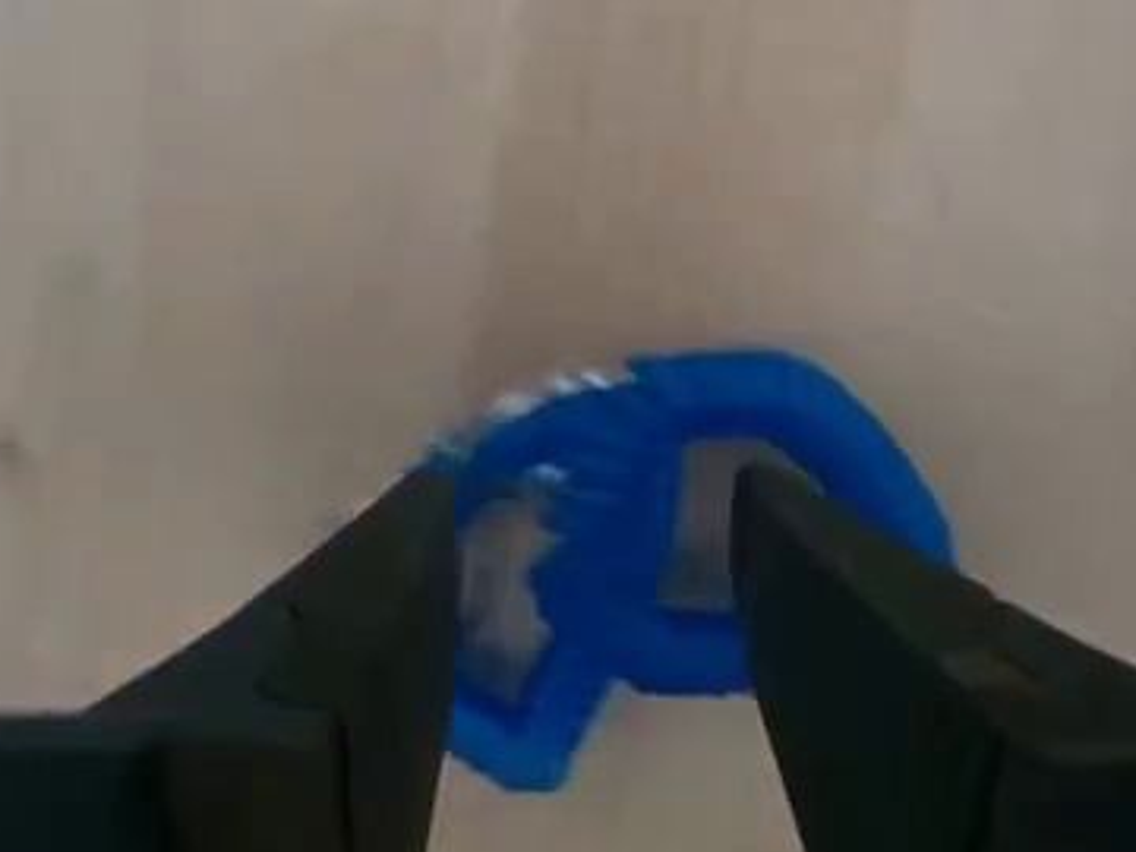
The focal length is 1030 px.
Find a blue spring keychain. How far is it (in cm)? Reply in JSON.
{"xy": [661, 522], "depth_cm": 13.0}
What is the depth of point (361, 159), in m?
0.139
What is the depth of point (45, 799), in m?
0.034
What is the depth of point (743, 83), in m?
0.132
